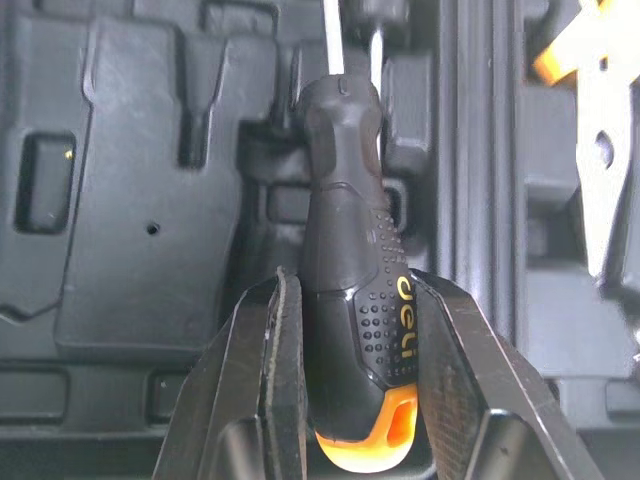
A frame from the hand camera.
Q1. Give me the range from the camera to the screwdriver at pixel (346,300). Answer in centimeters. Reply in plain English.
A1. The screwdriver at pixel (346,300) is at a depth of 7.8 centimetres.

Q2. Give me the range from the camera to point (580,225). Answer in centimeters. Reply in plain English.
A2. Point (580,225) is at a depth of 12.7 centimetres.

Q3. Give me the range from the camera to point (502,212). Answer in centimeters. Reply in plain English.
A3. Point (502,212) is at a depth of 11.4 centimetres.

Q4. Give me the range from the camera to point (107,16). Answer in centimeters. Reply in plain English.
A4. Point (107,16) is at a depth of 11.2 centimetres.

